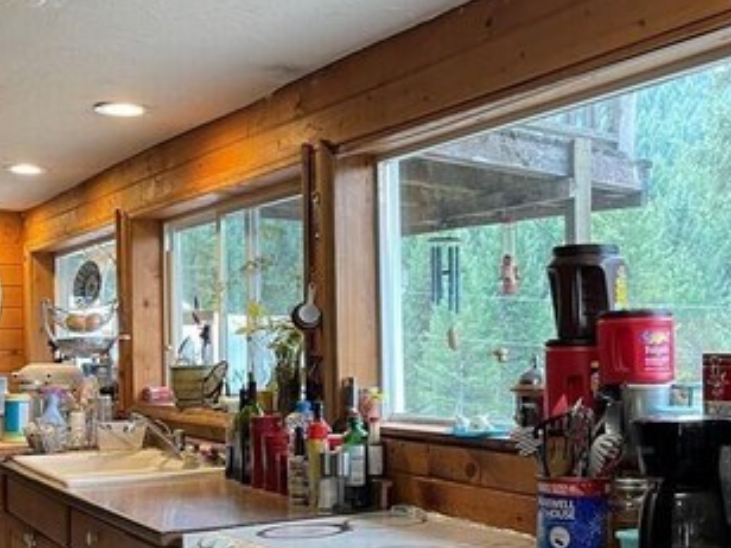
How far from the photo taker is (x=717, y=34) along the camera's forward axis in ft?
6.43

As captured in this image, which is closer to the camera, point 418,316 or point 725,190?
point 725,190

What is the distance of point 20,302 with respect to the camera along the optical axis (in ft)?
20.7

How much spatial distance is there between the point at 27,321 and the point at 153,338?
5.54 feet

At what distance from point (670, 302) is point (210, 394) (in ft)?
7.46

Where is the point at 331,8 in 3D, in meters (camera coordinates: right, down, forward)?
(-0.08, -0.63, 2.64)

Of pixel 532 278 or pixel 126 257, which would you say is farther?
pixel 126 257

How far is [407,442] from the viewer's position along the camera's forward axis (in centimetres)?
285

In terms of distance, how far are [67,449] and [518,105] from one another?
281 centimetres

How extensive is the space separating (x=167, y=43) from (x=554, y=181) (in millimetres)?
1115

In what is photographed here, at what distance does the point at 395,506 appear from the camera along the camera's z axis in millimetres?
2830

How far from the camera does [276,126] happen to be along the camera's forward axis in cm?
349

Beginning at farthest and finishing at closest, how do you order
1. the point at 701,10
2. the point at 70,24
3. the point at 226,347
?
the point at 226,347, the point at 70,24, the point at 701,10

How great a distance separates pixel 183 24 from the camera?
2788 mm

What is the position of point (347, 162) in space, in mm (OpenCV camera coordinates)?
(-49, -321, 3179)

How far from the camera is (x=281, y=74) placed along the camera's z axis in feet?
10.8

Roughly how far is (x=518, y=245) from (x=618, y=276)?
50 centimetres

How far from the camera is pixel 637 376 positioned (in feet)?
6.54

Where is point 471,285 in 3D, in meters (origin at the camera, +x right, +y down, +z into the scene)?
(0.28, 0.03, 2.86)

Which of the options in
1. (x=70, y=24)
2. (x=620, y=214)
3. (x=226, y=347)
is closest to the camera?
(x=620, y=214)

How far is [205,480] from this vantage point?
3609 mm

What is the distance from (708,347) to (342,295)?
1.24m
